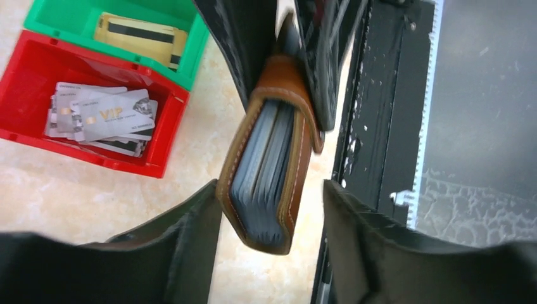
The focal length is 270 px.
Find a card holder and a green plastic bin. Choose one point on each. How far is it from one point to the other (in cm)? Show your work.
Card holder: pixel (278, 136), depth ≈ 10.4 cm
Green plastic bin: pixel (62, 19), depth ≈ 33.2 cm
Offset across the image ≈ 30.5 cm
Depth offset = 33.2 - 10.4 = 22.8 cm
Distance = √(offset across the image² + depth offset²) = √(30.5² + 22.8²) = 38.1 cm
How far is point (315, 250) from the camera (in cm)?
39.5
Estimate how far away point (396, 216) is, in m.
0.415
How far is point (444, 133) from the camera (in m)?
0.444
